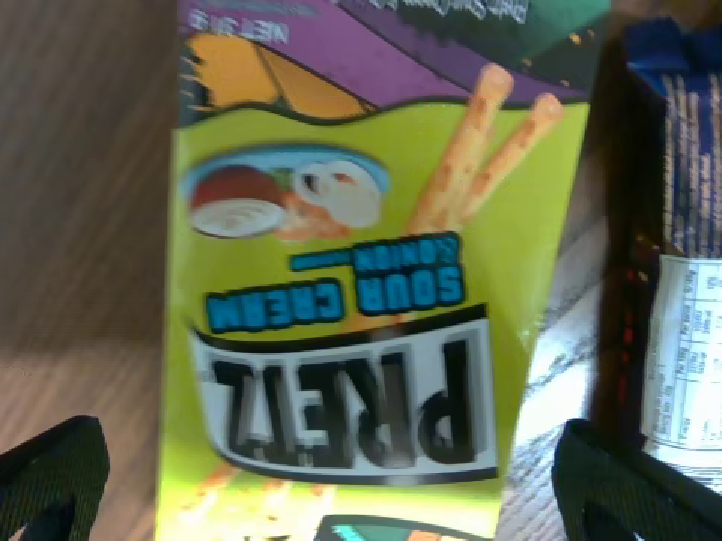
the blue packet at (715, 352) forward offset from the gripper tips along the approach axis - 1 centimetre.
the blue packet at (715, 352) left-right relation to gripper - Right.
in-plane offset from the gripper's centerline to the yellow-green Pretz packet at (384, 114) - Right 1 centimetre; up 6 centimetres.
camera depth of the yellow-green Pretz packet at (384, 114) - 9 centimetres.
